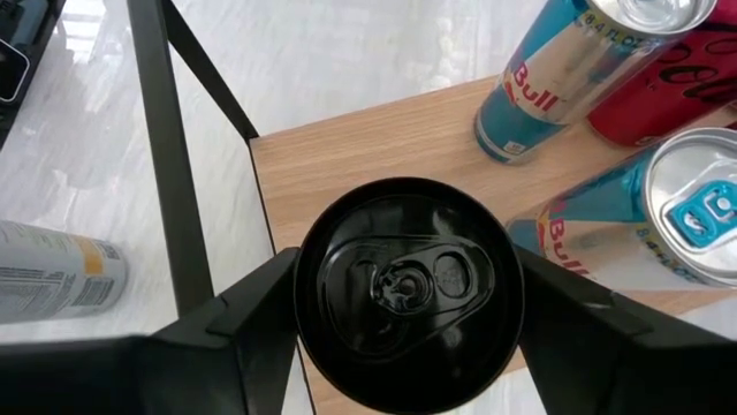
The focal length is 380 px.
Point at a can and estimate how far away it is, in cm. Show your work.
Position in the image: (62, 269)
Edges: (63, 233), (63, 317)
Apparent size = 317 − 233 = 84 px
Real size ≈ 5.1 cm
Distance from the camera = focal length × real size ÷ apparent size = 380 × 5.1 ÷ 84 = 23.1 cm
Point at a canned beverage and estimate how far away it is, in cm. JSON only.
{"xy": [592, 39], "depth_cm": 15.2}
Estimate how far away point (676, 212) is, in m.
0.119
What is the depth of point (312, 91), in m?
0.323
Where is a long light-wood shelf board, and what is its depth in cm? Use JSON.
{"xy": [405, 137], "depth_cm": 26.0}
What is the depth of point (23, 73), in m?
0.311
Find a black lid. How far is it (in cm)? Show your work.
Position in the image: (408, 288)
Edges: (295, 295), (522, 295)
Apparent size = 522 − 295 = 227 px
Real size ≈ 5.3 cm
Distance from the camera = focal length × real size ÷ apparent size = 380 × 5.3 ÷ 227 = 8.9 cm
